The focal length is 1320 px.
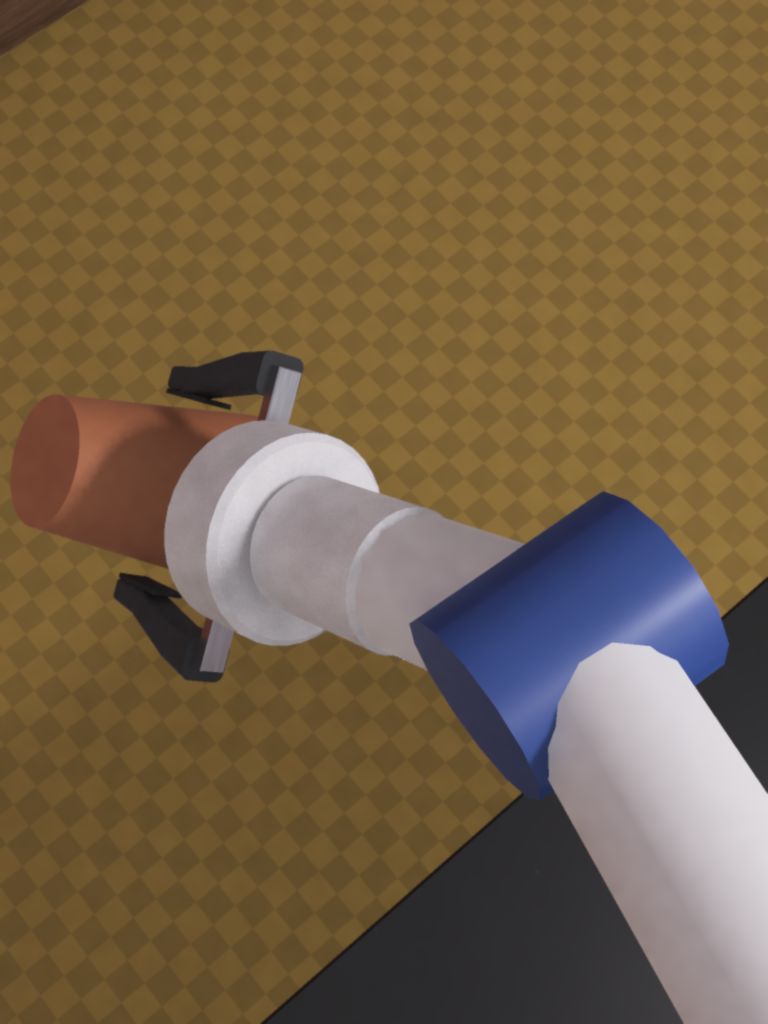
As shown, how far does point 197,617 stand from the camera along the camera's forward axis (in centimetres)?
177.3

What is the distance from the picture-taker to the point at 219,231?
6.512ft

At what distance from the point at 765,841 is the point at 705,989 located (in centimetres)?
3.9

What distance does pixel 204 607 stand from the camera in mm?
486

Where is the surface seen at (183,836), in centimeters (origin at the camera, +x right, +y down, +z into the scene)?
(-25.4, 41.1, 167.2)

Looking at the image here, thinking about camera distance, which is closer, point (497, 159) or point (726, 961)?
point (726, 961)

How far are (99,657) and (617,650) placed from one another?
1470mm

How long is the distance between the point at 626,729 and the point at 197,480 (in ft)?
0.652

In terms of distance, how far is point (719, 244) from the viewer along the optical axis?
1973 millimetres

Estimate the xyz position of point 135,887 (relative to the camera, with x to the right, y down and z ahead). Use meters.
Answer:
(-0.311, 0.470, 1.650)

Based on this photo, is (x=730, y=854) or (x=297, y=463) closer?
(x=730, y=854)

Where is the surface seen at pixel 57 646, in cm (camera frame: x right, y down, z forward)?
(-43.6, 17.9, 176.0)

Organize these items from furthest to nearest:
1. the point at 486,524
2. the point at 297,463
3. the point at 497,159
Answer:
the point at 497,159
the point at 486,524
the point at 297,463

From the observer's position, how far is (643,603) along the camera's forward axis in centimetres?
36.4

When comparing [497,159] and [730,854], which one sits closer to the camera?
[730,854]

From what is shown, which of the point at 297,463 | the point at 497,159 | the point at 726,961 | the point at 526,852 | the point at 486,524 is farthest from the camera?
the point at 497,159

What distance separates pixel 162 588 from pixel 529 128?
5.420 feet

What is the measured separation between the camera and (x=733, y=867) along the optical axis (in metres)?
0.318

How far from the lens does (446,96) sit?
2070 millimetres

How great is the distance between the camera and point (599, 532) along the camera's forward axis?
1.235 feet

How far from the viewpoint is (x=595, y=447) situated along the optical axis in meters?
1.857

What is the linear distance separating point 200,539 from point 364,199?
5.284ft

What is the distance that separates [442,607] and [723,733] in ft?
0.278
